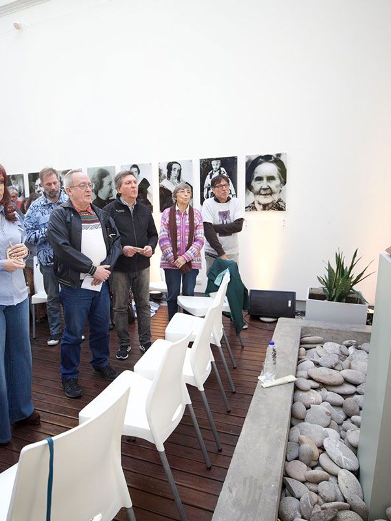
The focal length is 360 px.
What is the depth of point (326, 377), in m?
2.893
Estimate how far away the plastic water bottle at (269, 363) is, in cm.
302.7
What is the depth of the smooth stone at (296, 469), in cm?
205.9
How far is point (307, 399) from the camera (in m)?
2.691
